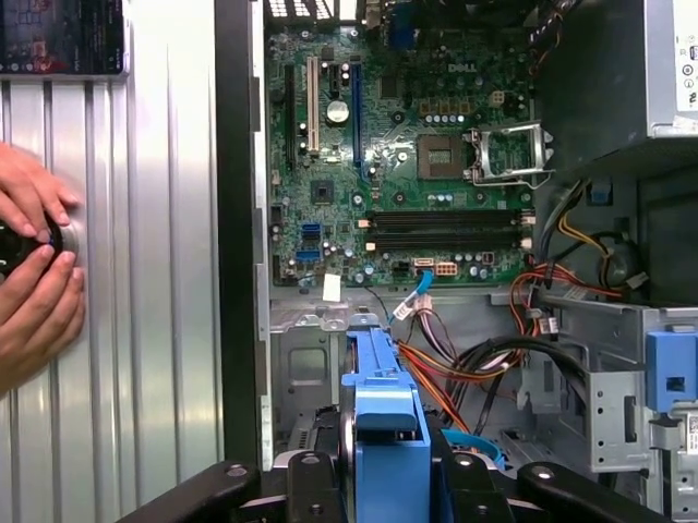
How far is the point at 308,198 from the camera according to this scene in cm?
39.8

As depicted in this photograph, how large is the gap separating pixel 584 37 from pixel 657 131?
113 millimetres

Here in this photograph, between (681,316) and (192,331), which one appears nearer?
(681,316)

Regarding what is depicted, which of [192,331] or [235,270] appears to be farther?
[192,331]

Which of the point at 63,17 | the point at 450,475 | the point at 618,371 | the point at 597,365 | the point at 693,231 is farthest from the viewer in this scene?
the point at 63,17

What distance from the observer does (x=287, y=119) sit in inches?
15.58

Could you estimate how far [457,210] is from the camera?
0.396 metres

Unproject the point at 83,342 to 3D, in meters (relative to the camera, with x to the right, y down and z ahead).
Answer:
(-0.257, 0.073, 0.414)

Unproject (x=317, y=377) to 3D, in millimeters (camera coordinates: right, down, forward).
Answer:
(-30, 106, 414)

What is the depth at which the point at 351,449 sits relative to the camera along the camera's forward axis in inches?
4.82

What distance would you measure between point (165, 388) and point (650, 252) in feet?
1.564

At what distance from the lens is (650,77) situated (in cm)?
26.2

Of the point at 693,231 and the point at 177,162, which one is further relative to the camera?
the point at 177,162

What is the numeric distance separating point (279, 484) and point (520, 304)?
0.344 m

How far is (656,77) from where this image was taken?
261mm

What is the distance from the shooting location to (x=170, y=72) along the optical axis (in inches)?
16.32

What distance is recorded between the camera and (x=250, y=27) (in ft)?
0.799

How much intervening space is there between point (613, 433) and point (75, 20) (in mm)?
552

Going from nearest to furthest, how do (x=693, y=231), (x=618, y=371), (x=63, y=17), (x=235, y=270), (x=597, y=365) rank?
1. (x=235, y=270)
2. (x=618, y=371)
3. (x=597, y=365)
4. (x=693, y=231)
5. (x=63, y=17)

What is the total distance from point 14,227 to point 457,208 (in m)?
0.386

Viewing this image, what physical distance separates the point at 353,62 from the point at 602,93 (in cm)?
21.0

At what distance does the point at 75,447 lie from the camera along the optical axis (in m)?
0.413

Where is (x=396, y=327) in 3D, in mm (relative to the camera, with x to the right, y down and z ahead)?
(44, 57, 406)
